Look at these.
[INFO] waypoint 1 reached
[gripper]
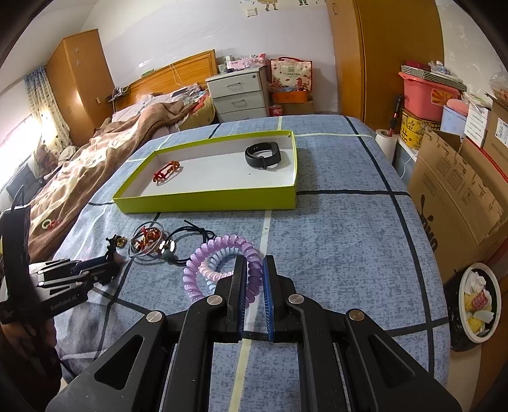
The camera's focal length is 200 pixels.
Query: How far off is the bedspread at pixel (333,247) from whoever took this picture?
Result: Around 17.1 centimetres.
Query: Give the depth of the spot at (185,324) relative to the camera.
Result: Around 6.2 centimetres.
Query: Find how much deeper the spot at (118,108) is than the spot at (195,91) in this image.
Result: Around 34.9 centimetres.
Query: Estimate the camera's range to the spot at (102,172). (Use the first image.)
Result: Around 63.1 centimetres.
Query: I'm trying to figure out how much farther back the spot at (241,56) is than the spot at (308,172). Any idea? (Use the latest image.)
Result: Around 108.3 centimetres.
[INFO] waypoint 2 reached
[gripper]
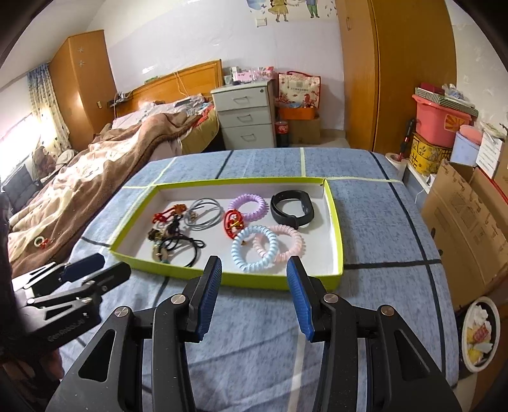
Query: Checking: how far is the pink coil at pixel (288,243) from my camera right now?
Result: Around 22.2 centimetres.
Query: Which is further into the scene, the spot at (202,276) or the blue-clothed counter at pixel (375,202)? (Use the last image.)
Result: The blue-clothed counter at pixel (375,202).
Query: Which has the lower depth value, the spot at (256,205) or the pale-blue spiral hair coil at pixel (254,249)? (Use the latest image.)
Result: The pale-blue spiral hair coil at pixel (254,249).
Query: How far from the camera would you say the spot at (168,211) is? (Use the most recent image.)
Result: Around 27.2 centimetres.
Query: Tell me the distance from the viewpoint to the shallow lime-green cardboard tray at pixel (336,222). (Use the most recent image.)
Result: Around 19.3 centimetres.
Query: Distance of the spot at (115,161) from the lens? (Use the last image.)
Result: Around 76.6 centimetres.
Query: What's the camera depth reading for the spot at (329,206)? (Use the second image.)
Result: Around 22.5 centimetres.
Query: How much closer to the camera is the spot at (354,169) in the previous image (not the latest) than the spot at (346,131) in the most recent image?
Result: 124.2 centimetres.
